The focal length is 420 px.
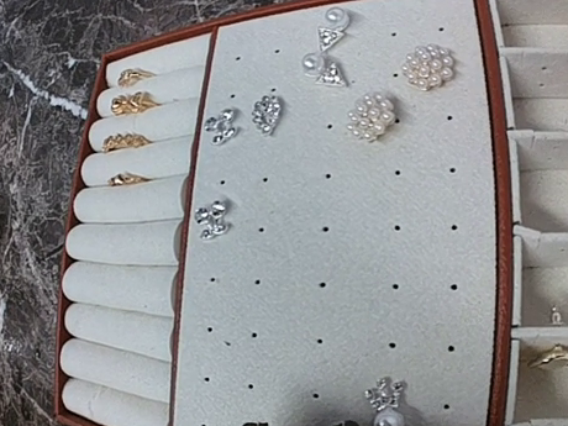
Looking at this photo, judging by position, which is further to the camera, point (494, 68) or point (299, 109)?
point (299, 109)

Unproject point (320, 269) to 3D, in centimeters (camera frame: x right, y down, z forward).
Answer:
(0.9, 1.5, 10.8)

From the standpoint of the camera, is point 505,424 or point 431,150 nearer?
point 505,424

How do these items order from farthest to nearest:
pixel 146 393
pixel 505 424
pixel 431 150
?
1. pixel 146 393
2. pixel 431 150
3. pixel 505 424

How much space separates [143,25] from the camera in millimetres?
197

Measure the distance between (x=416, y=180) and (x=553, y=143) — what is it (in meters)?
0.038

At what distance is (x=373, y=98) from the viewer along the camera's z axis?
0.349 ft

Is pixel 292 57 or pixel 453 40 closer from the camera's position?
pixel 453 40

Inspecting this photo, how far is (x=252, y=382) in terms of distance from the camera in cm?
10.8

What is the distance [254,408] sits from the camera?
10.6 centimetres

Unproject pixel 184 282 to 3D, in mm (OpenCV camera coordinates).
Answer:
(-30, 21, 124)

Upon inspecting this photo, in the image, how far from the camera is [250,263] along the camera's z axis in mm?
116

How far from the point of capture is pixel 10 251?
0.207 m

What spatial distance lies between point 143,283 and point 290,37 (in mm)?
92

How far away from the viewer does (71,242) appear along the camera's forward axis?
0.149m

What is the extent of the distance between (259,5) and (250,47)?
48 millimetres

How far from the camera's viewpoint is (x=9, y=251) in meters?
0.207

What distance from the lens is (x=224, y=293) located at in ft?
0.386

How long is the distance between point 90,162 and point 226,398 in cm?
10.4

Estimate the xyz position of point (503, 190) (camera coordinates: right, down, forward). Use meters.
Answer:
(0.053, -0.006, 0.093)

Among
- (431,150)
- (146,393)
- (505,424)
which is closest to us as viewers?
(505,424)

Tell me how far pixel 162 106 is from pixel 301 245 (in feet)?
0.251

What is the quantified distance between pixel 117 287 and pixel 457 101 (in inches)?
4.72
